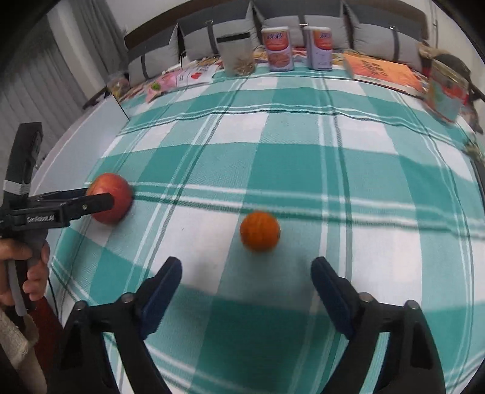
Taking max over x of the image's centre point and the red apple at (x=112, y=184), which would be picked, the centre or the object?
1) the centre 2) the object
1)
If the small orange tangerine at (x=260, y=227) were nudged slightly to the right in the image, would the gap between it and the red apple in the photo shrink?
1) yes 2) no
2)
